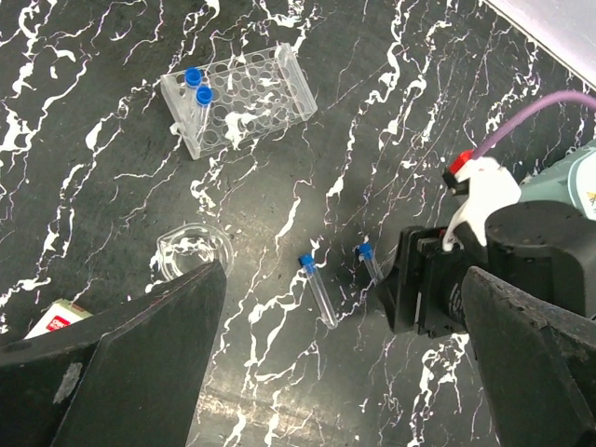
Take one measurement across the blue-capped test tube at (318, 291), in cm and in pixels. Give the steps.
True span ≈ 8.6 cm
Opposite edges: (304, 254), (333, 328)
Span in the image = √((333 - 304)² + (328 - 254)²) = 79 px
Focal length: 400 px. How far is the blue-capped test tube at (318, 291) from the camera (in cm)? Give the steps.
Depth = focal length × true span / span in the image = 400 × 8.6 / 79 = 43.5 cm
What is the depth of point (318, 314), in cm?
43.6
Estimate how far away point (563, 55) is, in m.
0.630
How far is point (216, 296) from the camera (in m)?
0.144
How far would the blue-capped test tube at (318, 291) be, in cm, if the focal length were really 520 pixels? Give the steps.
Depth = focal length × true span / span in the image = 520 × 8.6 / 79 = 56.6 cm
